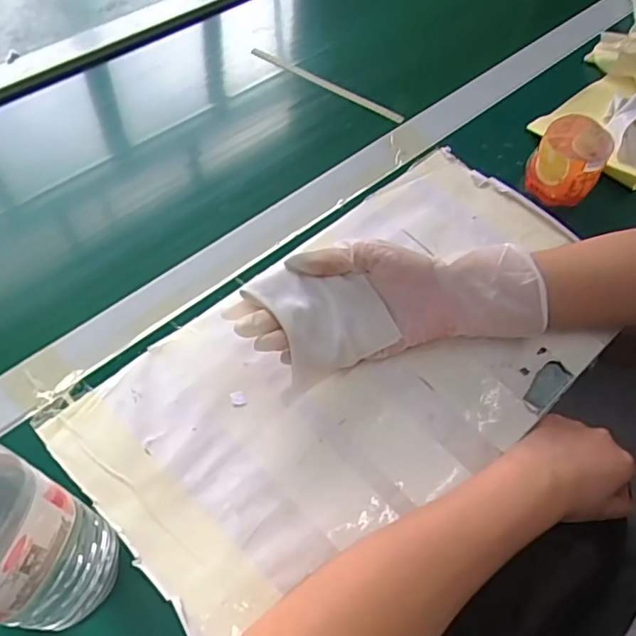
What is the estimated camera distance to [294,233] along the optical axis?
496 millimetres

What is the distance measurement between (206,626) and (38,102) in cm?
56.2

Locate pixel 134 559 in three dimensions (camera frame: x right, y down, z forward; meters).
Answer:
(-0.115, 0.152, 0.351)

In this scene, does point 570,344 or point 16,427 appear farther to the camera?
point 570,344

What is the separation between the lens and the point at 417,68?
30.27 inches

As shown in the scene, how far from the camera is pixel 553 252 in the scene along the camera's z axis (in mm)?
443

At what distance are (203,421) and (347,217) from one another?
8.99 inches

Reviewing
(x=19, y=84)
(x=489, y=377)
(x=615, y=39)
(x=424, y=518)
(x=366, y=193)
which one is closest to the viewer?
(x=424, y=518)

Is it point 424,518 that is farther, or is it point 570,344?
point 570,344

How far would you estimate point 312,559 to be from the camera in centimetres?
35.9

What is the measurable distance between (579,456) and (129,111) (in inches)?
25.27

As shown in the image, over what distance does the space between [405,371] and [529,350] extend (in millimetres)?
105

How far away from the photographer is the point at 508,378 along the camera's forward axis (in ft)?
1.425

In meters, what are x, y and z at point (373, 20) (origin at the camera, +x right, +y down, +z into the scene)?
(0.071, -0.376, 0.706)

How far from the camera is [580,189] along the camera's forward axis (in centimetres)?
50.6

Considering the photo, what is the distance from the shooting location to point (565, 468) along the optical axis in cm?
38.3

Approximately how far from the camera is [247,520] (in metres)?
0.368

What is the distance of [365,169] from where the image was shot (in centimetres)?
56.2

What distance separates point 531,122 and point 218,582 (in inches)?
20.37

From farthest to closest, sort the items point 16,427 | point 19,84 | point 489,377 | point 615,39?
point 615,39 > point 19,84 > point 489,377 > point 16,427

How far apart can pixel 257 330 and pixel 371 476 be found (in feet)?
0.418

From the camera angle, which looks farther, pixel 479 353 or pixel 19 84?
pixel 19 84

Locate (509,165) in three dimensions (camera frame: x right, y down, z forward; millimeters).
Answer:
(192, -153, 561)
